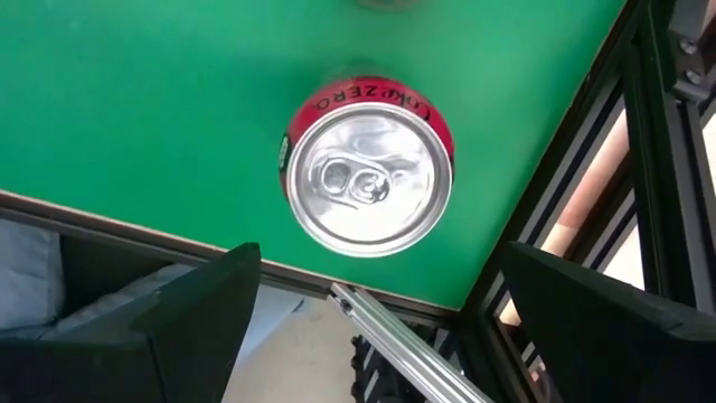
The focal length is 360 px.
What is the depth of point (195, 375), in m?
0.07
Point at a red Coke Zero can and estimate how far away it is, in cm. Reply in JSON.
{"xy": [367, 166], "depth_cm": 12.1}
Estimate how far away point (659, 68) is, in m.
0.18
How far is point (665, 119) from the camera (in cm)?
17.0
